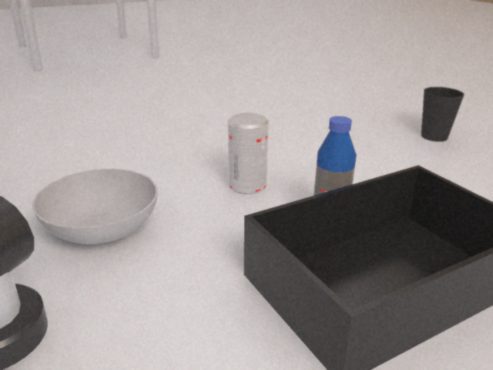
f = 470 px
How far do you reckon point (173, 39) is from the cup at (439, 112)? Tell me briefly.
Roughly 124.6 cm.
depth from camera for the bowl at (95, 205)
Tell me briefly.
73.0 cm, roughly.
Does the cup at (439, 112) lie farther from the camera than the can at (247, 153)? Return a boolean.
True
Where along the depth axis is point (173, 39), counting from the camera? Tell me briefly.
190.2 cm from the camera.
Estimate the real-world distance between the can at (247, 153) and the bowl at (95, 205). Answer in a sentence.
It's about 24.9 cm.
